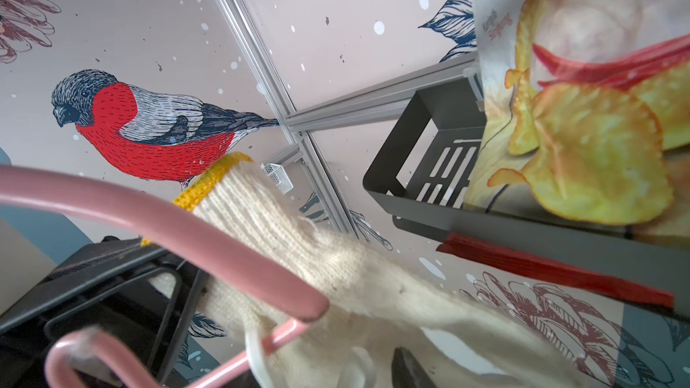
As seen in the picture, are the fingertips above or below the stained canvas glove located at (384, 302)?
below
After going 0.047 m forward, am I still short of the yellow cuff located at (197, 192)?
nope
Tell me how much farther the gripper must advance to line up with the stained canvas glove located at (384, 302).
0.3 in
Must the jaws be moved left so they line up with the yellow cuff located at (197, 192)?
yep
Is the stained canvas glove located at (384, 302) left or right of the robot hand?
right
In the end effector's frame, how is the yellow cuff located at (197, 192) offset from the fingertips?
left 1.9 in; up 2.0 in; forward 1.0 in
